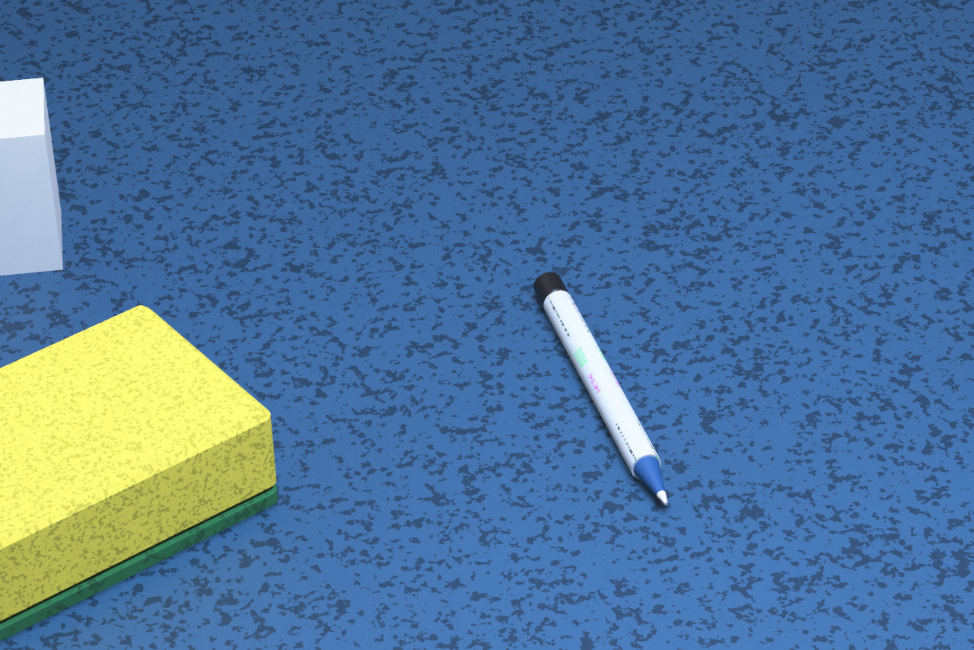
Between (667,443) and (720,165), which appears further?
(720,165)

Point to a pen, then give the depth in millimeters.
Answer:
(600, 383), 958 millimeters

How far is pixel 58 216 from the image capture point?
1.036 metres

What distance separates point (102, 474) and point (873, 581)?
218mm

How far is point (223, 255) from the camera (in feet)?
3.384

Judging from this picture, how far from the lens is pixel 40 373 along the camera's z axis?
3.046 ft

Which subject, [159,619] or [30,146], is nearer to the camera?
[159,619]

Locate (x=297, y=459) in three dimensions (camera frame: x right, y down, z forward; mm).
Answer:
(-56, 40, 948)

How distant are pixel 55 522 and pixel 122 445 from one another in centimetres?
3.4

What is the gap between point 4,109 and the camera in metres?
1.008

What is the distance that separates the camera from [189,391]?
91.9cm

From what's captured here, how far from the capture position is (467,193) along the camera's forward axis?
105.5 cm

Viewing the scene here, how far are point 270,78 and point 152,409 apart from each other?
23.1 centimetres

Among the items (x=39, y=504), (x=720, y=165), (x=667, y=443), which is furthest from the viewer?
(x=720, y=165)

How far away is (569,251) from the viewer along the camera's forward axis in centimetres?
102.8

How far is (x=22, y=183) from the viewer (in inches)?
39.61

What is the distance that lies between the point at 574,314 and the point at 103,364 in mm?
150

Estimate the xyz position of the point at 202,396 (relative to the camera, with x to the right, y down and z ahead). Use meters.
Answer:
(-0.082, 0.020, 0.918)
